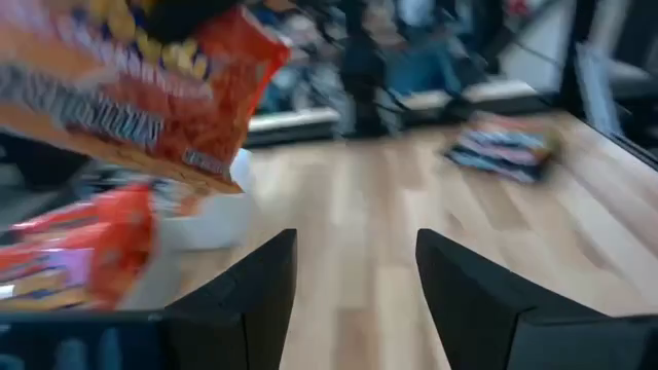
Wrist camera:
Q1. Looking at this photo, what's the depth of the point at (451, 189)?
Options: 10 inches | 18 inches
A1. 18 inches

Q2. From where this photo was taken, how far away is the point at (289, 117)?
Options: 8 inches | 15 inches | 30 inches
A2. 30 inches

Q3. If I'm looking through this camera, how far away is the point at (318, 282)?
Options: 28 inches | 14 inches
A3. 14 inches

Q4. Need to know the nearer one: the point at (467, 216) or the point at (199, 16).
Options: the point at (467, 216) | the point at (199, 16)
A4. the point at (199, 16)

